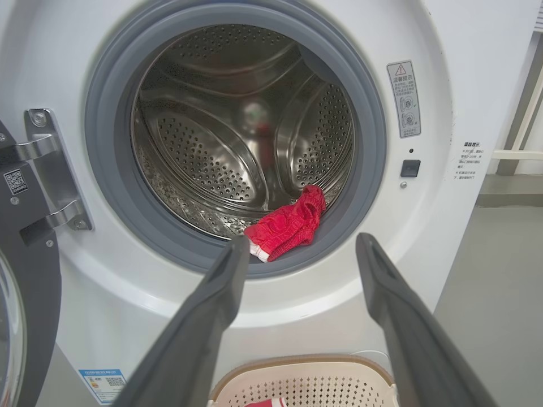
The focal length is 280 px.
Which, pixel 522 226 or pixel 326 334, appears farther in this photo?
pixel 522 226

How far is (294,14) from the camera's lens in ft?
0.884

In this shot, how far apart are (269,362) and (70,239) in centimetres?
35.4

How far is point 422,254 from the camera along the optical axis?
367 mm

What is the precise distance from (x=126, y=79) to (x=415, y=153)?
326 millimetres

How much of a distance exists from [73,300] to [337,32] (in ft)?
1.514

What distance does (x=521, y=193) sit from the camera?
48.72 inches

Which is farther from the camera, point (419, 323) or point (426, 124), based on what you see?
point (426, 124)

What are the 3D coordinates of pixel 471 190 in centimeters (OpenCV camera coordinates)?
(25.2, -1.7, 31.9)

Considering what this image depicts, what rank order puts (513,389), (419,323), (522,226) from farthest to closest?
(522,226) > (513,389) > (419,323)

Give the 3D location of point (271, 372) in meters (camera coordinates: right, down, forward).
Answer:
(-0.001, 0.298, 0.469)

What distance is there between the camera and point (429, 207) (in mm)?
340

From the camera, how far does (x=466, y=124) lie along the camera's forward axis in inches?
11.31

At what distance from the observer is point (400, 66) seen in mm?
276

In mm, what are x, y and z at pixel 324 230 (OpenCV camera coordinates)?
(81, 41, 413)

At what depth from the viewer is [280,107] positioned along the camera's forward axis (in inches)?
24.77

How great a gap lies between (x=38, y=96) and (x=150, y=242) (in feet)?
0.629

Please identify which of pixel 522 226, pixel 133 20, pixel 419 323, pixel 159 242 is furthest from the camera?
pixel 522 226

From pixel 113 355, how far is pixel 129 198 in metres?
0.262

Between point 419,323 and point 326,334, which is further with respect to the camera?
point 326,334

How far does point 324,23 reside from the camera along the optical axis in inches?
10.70

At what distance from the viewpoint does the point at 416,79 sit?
280 mm

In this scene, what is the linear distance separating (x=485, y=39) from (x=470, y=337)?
2.588 feet
